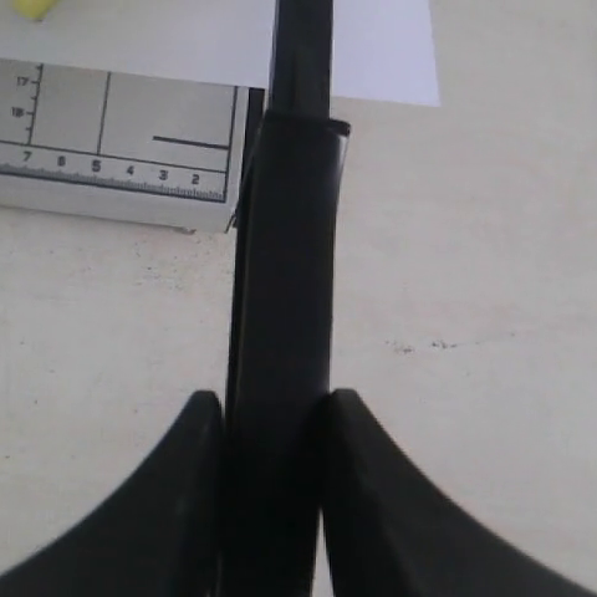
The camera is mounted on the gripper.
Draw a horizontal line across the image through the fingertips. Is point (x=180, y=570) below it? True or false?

True.

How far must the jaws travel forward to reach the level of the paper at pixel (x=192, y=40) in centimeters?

11

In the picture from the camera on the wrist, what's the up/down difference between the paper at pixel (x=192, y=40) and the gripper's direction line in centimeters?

7 up

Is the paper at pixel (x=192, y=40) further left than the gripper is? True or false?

True.

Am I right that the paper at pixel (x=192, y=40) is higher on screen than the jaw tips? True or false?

True.

